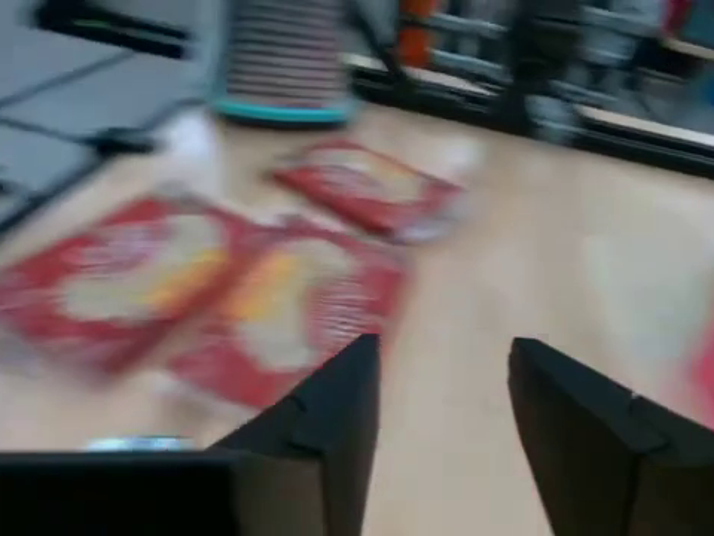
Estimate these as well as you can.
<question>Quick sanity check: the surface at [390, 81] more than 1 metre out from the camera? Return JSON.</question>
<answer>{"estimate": false}</answer>
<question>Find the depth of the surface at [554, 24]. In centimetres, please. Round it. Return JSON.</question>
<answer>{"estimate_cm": 53}</answer>
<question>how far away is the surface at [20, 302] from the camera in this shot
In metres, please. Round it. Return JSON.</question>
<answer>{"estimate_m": 0.28}</answer>
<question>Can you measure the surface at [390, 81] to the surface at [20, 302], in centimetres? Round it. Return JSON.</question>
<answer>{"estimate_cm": 48}</answer>
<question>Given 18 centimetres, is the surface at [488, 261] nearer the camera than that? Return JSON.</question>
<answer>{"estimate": false}</answer>
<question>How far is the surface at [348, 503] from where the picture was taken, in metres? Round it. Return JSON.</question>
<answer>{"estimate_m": 0.07}</answer>
